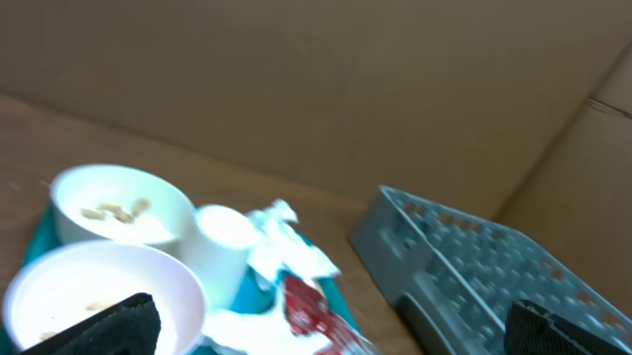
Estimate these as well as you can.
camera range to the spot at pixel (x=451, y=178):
34.4 inches
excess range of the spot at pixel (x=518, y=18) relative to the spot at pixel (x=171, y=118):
4.5 inches
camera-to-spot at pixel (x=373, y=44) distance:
24.6 inches
